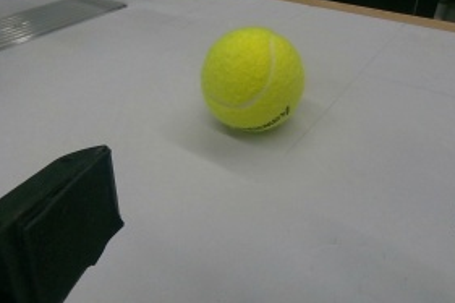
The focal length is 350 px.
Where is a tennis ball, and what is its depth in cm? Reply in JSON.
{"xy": [253, 72], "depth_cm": 19.6}
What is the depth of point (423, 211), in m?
0.186
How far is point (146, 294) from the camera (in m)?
0.149
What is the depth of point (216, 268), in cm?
16.0
